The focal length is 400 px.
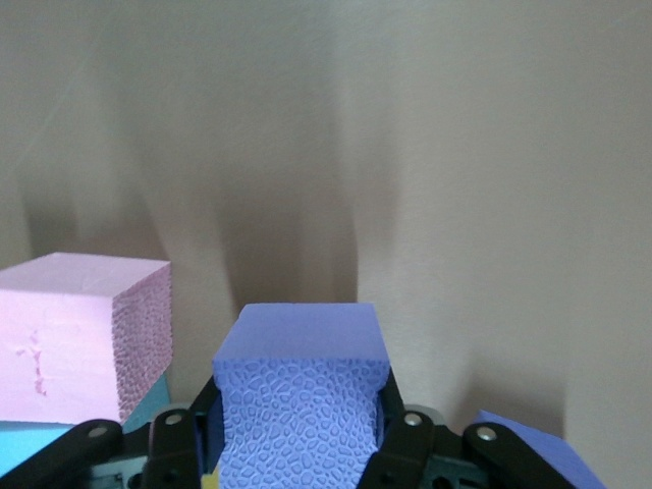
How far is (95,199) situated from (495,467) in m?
0.21

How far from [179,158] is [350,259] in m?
0.10

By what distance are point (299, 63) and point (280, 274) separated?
108 mm

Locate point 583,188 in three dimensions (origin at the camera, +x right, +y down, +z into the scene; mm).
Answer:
(134, -32, 207)

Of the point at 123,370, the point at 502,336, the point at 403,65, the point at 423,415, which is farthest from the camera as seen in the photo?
the point at 502,336

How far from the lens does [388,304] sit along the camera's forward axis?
220mm

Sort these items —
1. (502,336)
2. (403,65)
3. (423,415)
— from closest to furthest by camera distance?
(423,415) < (403,65) < (502,336)

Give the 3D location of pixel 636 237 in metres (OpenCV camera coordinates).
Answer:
(0.167, -0.006, 0.213)

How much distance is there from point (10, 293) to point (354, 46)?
185 mm

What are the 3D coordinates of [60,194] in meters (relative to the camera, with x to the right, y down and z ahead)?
(-0.142, -0.029, 0.206)

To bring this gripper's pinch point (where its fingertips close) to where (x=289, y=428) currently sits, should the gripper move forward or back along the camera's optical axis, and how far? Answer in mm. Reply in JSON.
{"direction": "back", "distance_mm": 32}

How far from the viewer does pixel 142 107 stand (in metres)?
0.20

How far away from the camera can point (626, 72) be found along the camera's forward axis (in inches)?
7.68

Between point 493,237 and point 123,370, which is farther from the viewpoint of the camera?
point 493,237

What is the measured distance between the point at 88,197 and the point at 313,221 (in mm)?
119

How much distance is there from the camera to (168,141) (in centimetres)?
20.0

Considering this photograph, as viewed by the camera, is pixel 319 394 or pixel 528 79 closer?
pixel 319 394

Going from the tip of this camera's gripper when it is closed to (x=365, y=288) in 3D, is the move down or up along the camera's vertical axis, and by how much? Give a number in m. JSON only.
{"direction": "up", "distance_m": 0.040}

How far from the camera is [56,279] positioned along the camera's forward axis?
0.566ft

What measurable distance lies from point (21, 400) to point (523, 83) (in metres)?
0.27

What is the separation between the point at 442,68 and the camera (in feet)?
0.64

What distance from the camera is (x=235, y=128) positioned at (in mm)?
199

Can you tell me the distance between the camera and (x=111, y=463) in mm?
102

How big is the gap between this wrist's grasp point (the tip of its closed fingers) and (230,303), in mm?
78

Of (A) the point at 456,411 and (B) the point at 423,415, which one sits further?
(A) the point at 456,411

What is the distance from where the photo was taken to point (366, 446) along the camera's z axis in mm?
134

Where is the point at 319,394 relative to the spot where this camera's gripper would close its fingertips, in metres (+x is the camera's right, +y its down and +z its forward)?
(0.007, -0.014, -0.034)
